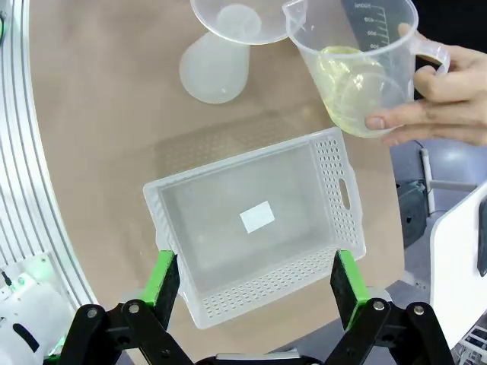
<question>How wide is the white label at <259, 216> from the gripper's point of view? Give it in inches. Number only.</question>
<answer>1.3</answer>
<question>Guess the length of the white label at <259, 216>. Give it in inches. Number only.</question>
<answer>2.0</answer>
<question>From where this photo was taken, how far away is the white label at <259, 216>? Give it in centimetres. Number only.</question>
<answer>43.9</answer>
